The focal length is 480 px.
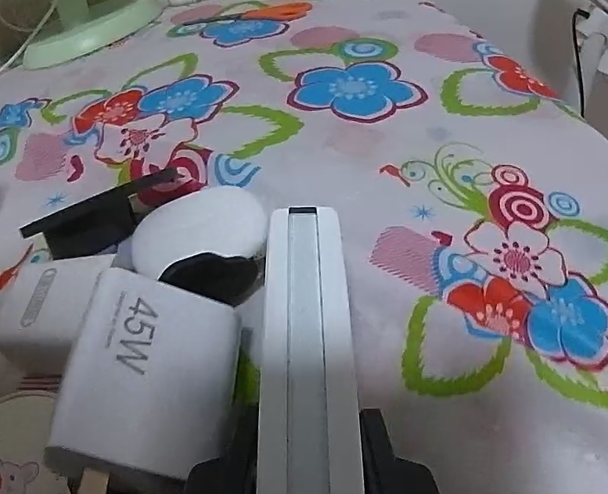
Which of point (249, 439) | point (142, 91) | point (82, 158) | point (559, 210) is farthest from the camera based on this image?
point (142, 91)

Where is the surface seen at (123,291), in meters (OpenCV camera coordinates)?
(-0.053, 0.012, 0.133)

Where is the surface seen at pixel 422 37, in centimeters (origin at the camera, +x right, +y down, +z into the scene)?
(9.0, -16.2, 33.8)

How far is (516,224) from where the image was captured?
183mm

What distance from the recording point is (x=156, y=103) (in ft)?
0.995

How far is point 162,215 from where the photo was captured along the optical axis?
183 millimetres

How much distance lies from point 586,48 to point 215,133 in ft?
1.833

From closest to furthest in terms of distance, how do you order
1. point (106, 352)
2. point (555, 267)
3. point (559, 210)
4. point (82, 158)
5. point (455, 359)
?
point (106, 352) < point (455, 359) < point (555, 267) < point (559, 210) < point (82, 158)

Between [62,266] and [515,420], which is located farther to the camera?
[62,266]

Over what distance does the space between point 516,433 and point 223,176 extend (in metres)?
0.167

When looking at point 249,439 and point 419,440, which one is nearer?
point 249,439

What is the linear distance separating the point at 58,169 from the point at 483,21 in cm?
65.9

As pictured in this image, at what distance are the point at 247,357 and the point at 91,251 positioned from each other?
8.4 centimetres

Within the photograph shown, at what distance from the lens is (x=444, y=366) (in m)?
0.141

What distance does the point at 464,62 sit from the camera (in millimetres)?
299

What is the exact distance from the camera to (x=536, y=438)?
11.8cm

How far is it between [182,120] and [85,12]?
0.321 m

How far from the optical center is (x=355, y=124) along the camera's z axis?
24.8 centimetres

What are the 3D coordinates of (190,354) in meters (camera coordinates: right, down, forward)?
(-0.031, 0.029, 0.127)

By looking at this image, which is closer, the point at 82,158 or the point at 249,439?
the point at 249,439

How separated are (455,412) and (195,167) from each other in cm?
16.7

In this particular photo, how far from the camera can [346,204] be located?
20.2 cm

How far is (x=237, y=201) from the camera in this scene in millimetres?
183
